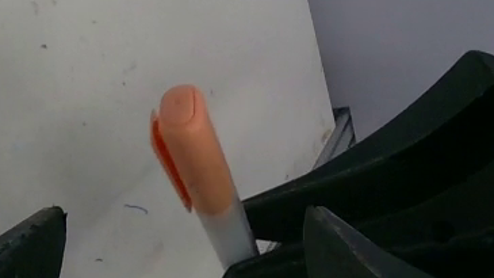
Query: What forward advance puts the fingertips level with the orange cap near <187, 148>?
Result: That'd be 6 mm.
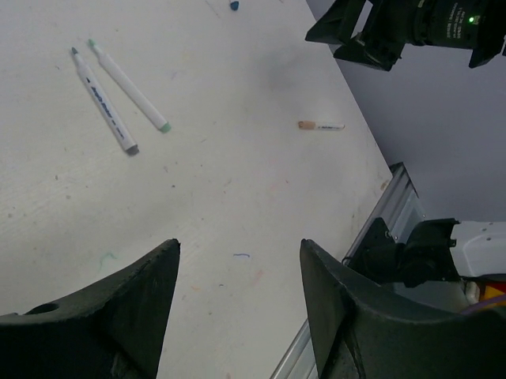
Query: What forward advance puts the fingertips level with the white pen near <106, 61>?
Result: That'd be 224 mm.
